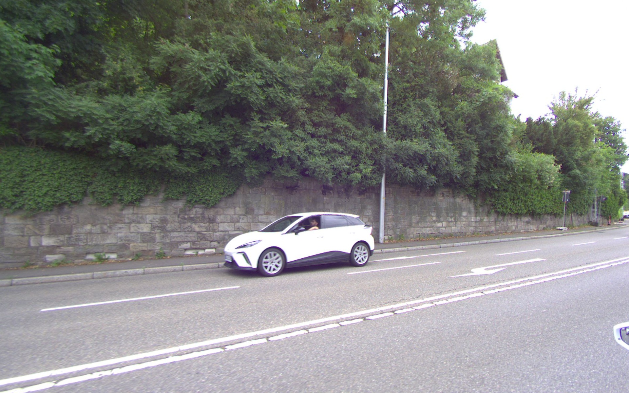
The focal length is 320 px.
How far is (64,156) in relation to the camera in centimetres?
872

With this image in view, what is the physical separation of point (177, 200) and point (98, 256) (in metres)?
2.57

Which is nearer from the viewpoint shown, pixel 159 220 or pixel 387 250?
pixel 159 220

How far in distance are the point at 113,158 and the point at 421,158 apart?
11.6 m

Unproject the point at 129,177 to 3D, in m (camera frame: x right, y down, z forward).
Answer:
(-5.52, -0.61, 9.49)

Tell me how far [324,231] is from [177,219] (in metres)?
4.92

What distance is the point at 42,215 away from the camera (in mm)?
8570

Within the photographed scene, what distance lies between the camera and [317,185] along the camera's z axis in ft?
42.4

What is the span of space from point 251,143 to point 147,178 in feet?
10.8

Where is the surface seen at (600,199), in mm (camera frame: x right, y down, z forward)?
(30037, 72, 34151)

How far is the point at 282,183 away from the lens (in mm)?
12143

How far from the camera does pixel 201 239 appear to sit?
10.5 m

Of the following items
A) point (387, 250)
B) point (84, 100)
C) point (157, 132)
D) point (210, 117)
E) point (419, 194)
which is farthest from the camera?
point (419, 194)

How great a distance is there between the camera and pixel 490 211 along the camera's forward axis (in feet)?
64.4

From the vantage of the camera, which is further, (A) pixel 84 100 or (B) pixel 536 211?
(B) pixel 536 211

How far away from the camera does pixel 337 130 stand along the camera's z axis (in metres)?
12.3

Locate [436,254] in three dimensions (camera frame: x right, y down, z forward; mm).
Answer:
(3757, 1691, 10138)

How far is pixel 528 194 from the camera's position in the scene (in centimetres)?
2179

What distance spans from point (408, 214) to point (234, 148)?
9085mm

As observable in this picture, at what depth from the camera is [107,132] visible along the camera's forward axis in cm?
849

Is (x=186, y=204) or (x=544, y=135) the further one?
(x=544, y=135)

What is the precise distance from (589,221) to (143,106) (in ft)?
123

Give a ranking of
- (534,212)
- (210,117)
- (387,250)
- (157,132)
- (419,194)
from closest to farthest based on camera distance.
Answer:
1. (157,132)
2. (210,117)
3. (387,250)
4. (419,194)
5. (534,212)
